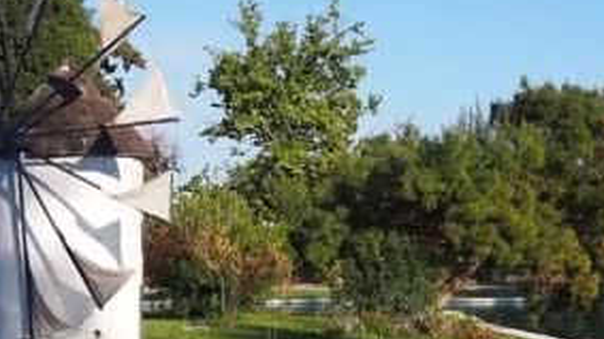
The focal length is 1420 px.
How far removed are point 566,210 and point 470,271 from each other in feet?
13.2

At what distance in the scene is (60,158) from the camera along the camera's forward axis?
22.8 m

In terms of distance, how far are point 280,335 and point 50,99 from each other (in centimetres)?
810

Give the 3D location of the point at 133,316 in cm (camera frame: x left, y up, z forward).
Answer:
(276, -241, 2313)

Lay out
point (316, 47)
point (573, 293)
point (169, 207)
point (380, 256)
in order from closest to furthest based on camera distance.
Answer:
point (169, 207) → point (380, 256) → point (573, 293) → point (316, 47)

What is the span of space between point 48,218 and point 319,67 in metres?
30.8

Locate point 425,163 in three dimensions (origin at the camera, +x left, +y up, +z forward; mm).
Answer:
(-2511, 129, 28731)

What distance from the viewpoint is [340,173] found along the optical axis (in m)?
31.1

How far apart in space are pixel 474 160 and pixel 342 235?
10.2 ft

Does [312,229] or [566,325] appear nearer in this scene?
[312,229]

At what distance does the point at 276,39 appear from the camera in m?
52.1

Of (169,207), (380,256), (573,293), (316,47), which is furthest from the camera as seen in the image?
(316,47)

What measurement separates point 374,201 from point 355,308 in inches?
110

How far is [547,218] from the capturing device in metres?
30.7

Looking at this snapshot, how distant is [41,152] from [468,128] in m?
13.5

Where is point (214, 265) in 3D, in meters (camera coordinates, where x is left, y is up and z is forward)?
(1.99, -2.19, 32.21)

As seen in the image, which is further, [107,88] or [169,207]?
[107,88]

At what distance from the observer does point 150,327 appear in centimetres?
2896

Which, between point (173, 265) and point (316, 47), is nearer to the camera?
point (173, 265)

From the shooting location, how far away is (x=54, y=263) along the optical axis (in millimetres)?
22373

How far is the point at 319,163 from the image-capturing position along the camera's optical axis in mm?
51356

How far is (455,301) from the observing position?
2230 inches

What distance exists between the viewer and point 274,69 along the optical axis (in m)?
52.1
